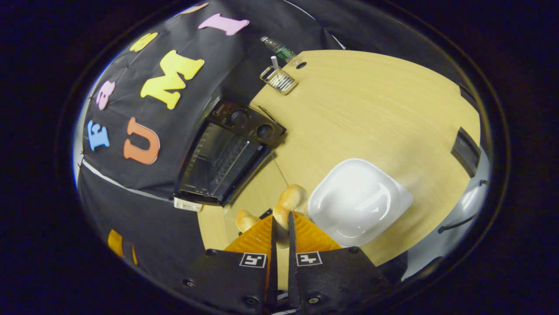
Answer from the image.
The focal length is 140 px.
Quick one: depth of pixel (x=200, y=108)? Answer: The z-distance from the camera to pixel (x=200, y=108) is 64.3 cm.
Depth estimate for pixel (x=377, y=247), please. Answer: The estimated depth of pixel (x=377, y=247) from the camera is 14.1 cm.
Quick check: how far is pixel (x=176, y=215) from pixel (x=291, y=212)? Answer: The distance of pixel (x=176, y=215) from pixel (x=291, y=212) is about 100.9 cm.
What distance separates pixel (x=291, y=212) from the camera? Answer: Measured from the camera, pixel (x=291, y=212) is 13.5 cm away.
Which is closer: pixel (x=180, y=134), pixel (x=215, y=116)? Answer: For pixel (x=180, y=134) versus pixel (x=215, y=116), closer to the camera is pixel (x=215, y=116).
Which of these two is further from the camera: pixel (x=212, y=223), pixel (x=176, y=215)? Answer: Measured from the camera, the farther of pixel (x=212, y=223) and pixel (x=176, y=215) is pixel (x=176, y=215).
